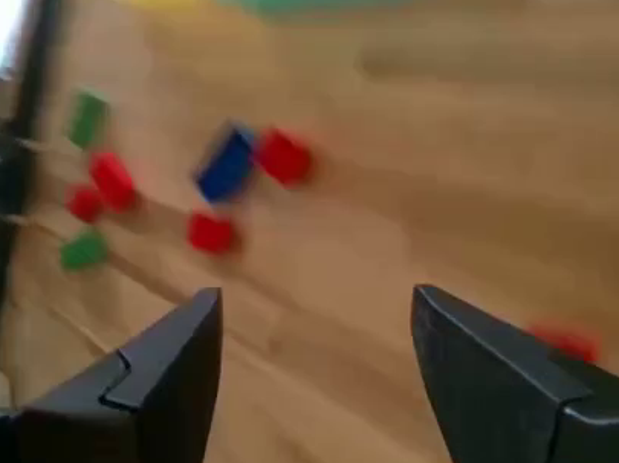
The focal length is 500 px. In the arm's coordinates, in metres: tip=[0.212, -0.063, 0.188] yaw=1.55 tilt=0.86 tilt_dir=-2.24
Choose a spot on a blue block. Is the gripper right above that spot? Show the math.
Blue block: pixel (220, 179)
Where the gripper would land: (561, 290)
Offset right in the picture ≈ -0.248 m
Offset up in the picture ≈ 0.088 m
Picture right, in the arm's axes = (cos(yaw), sin(yaw)) = (cos(1.55), sin(1.55)) = (0.021, 1.000)
Picture up, in the arm's axes = (-sin(yaw), cos(yaw)) = (-1.000, 0.021)
Move = offset right * picture right + offset up * picture up = -0.248 * (0.021, 1.000) + 0.088 * (-1.000, 0.021) = (-0.093, -0.246) m
Goal = tip + move = (0.212, -0.063) + (-0.093, -0.246) = (0.119, -0.309) m
Distance to move = sqrt((-0.093)^2 + (-0.246)^2) = 0.263 m
Lined up (within 0.02 m)? 0.263 >= 0.02, so no
